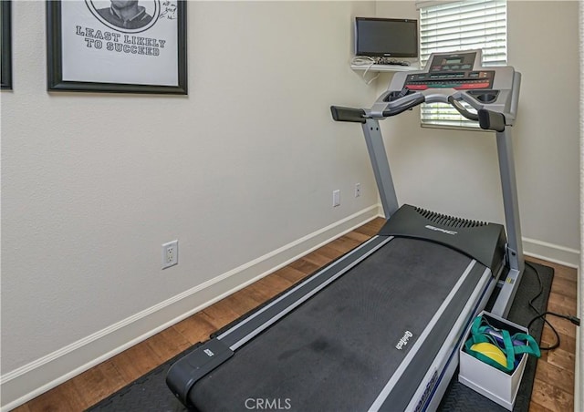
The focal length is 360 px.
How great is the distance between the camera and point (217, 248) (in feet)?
6.36

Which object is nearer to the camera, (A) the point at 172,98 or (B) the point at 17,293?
(B) the point at 17,293

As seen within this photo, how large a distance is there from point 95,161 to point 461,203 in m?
2.49

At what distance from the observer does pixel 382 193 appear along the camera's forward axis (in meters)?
2.28

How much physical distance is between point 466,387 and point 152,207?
58.5 inches

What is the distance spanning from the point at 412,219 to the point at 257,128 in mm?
1107

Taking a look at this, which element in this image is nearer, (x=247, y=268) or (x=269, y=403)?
(x=269, y=403)

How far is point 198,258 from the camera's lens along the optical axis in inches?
72.9

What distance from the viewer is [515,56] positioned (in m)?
2.31

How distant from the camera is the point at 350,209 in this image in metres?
2.95

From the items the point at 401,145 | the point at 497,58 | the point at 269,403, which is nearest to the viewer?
the point at 269,403

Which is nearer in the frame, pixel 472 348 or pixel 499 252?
pixel 472 348

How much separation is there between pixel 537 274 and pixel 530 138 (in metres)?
0.89

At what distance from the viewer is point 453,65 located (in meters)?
2.05

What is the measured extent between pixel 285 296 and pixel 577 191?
6.44 ft

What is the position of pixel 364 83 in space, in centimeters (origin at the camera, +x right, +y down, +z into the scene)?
(58, -99, 286)

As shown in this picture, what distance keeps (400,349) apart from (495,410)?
41 cm

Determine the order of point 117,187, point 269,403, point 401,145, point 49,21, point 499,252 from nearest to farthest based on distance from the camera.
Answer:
point 269,403
point 49,21
point 117,187
point 499,252
point 401,145

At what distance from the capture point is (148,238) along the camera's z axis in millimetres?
1621

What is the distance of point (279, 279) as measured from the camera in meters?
2.21

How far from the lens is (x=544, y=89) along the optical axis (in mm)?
2232

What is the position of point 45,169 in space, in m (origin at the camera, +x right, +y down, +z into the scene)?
(-0.89, -0.13, 1.28)

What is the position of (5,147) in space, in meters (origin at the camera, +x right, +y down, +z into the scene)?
(-0.95, -0.20, 1.18)
